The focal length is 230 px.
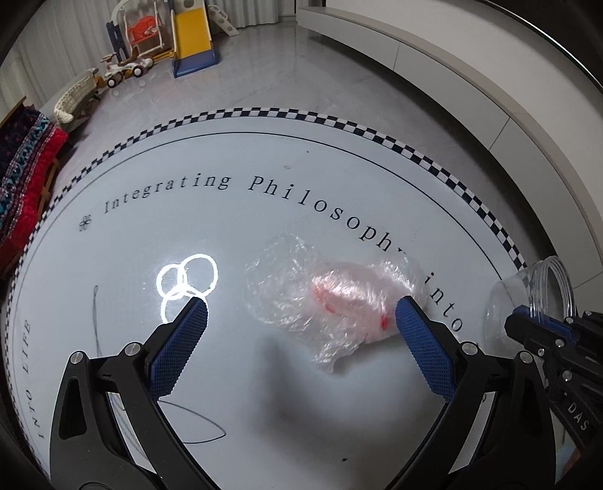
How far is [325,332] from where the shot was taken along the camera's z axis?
0.416ft

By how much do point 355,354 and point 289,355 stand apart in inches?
1.82

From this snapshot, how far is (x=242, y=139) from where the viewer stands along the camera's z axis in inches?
9.48

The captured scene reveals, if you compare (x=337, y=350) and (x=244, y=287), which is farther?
(x=244, y=287)

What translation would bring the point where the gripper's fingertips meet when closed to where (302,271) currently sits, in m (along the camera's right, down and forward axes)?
(0.000, -0.015, 0.015)

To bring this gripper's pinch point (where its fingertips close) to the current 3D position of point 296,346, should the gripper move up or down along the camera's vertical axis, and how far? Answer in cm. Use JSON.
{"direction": "down", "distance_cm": 3.8}

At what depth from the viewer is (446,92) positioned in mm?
714

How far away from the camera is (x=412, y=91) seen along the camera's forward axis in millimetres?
1143

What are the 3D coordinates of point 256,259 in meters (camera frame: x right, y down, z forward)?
(-0.036, 0.015, 0.178)

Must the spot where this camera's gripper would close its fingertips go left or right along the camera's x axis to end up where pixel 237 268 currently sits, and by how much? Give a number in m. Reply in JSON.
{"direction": "left", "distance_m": 0.050}

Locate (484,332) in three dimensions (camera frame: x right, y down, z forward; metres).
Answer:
(0.160, 0.082, 0.147)

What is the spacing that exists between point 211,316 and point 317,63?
173.6 cm

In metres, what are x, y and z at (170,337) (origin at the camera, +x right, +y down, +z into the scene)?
(-0.051, 0.037, 0.074)

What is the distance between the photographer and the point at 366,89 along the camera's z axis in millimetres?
1122

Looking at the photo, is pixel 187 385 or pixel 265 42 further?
pixel 265 42

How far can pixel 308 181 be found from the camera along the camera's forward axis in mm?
213

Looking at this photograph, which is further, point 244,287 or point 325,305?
point 244,287

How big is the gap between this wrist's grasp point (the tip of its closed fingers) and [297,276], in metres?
0.019

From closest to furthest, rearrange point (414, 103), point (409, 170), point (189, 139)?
point (409, 170)
point (189, 139)
point (414, 103)

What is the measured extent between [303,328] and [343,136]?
0.209m

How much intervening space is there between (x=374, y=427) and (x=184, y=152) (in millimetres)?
322

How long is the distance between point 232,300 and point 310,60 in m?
1.787

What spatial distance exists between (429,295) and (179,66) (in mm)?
2168

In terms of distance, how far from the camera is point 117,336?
14.1cm

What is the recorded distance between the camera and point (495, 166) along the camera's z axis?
862mm

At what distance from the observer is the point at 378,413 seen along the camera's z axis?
0.410 feet

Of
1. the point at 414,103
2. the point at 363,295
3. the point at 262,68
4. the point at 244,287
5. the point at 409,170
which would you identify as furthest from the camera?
the point at 262,68
